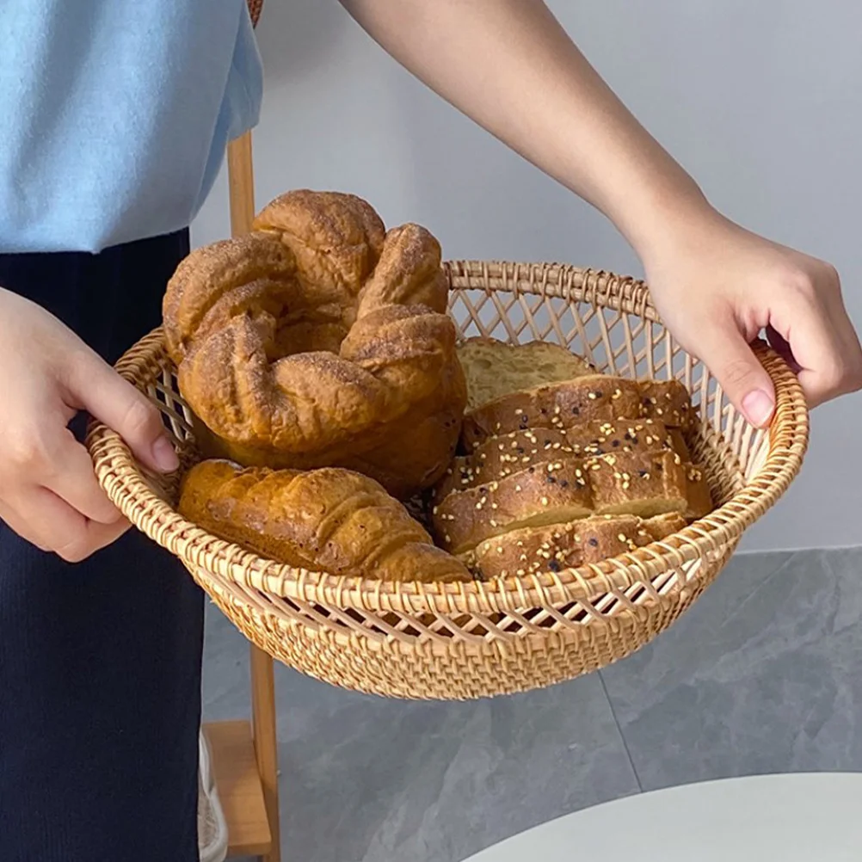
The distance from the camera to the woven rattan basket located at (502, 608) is 0.813 meters.
